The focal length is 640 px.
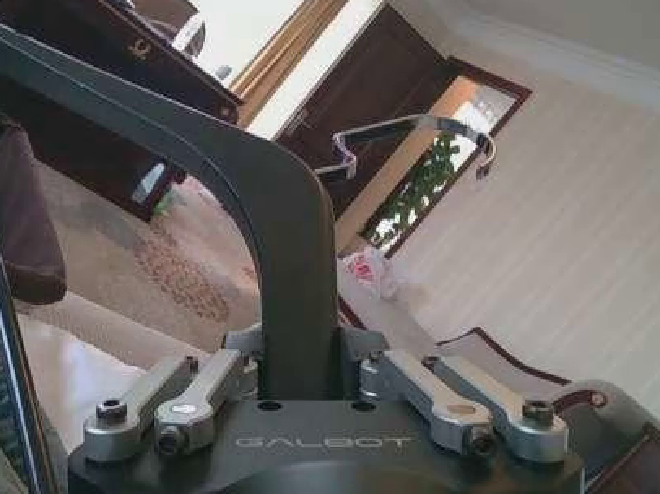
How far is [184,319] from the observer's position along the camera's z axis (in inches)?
103.14

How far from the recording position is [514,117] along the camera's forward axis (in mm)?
4427

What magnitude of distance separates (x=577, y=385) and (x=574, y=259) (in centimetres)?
120.6

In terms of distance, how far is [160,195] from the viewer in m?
3.279

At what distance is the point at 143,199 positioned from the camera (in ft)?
10.656

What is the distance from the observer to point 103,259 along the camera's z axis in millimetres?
2500

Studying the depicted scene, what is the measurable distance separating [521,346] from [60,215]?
2566 mm

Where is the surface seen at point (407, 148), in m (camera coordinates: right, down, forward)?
(0.624, -0.812, 5.241)

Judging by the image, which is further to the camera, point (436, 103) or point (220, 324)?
point (436, 103)

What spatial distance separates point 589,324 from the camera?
353.9 cm

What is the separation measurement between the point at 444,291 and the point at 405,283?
322 mm

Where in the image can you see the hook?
[447, 125]

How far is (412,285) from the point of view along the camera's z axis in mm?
4386

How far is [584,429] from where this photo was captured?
2791 millimetres

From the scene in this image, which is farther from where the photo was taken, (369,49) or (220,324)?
(369,49)

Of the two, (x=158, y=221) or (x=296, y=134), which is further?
(x=296, y=134)

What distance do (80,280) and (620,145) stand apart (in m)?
3.133

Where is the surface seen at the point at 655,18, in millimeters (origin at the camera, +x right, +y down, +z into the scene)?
(1655, -1168, 3301)
